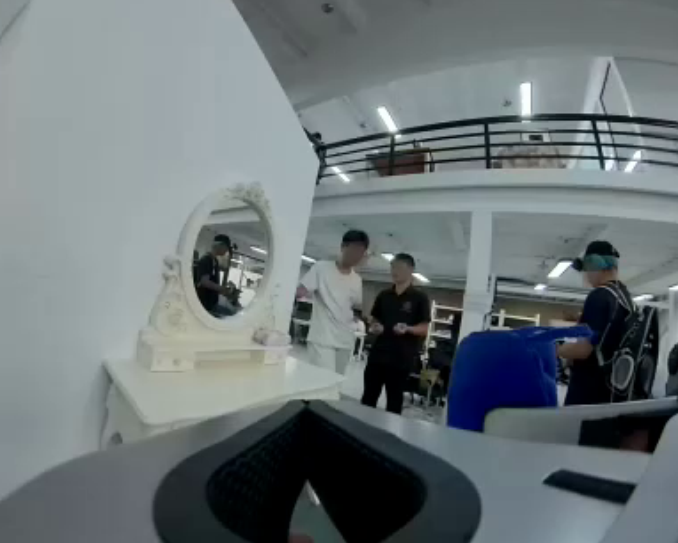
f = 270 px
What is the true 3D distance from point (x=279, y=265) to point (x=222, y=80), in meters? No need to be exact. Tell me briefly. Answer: Just about 0.9 metres.
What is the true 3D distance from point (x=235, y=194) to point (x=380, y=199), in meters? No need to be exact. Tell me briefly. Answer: Just about 2.6 metres.
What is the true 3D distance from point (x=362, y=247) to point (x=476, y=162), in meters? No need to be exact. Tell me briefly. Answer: Just about 2.1 metres.
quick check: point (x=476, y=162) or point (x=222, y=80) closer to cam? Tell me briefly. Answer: Looks like point (x=222, y=80).
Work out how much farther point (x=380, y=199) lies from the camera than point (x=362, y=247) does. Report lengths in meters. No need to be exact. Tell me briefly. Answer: 1.4 metres more distance.
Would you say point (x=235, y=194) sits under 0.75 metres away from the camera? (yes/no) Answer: no
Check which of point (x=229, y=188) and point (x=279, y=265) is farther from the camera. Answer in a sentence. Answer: Point (x=279, y=265), it's more distant.
